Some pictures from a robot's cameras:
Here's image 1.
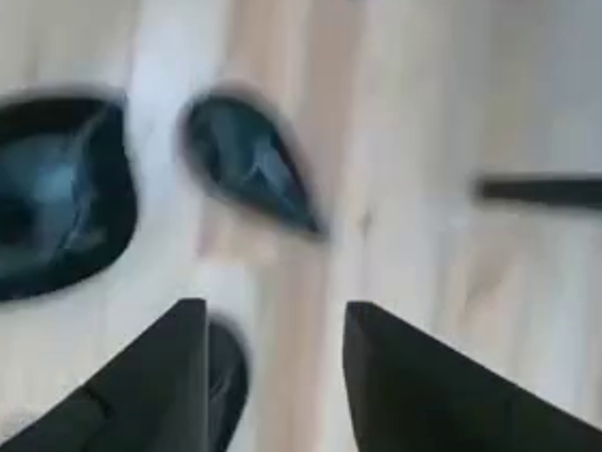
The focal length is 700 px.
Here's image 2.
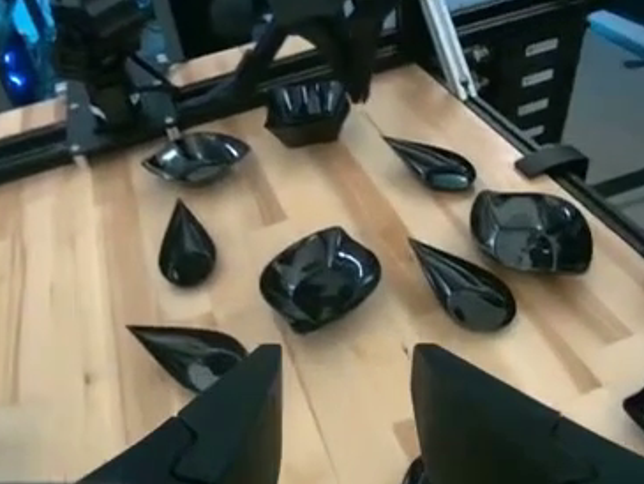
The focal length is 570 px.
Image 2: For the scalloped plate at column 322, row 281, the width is 3.2 in.
